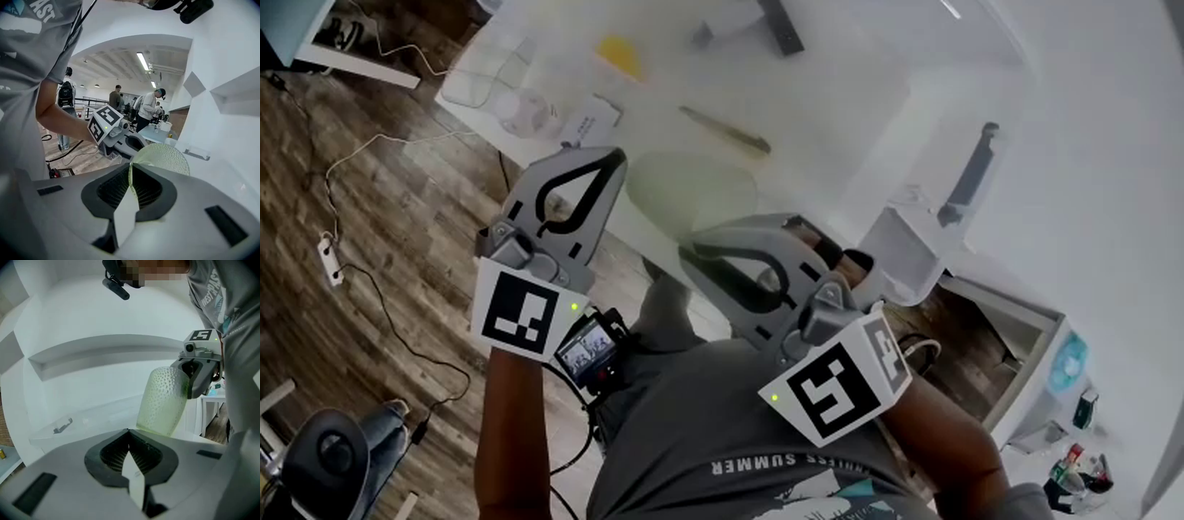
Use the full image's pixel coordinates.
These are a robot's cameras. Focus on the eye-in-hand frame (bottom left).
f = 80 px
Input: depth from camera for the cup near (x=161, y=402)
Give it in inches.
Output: 3.7 in
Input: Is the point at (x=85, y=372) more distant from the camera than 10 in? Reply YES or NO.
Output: YES
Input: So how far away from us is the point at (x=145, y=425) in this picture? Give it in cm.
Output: 9.9 cm
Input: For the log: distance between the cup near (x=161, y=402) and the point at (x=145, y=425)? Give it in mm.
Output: 39 mm
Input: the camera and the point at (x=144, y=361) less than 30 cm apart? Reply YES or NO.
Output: NO
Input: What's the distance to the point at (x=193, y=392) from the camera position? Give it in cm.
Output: 8.5 cm
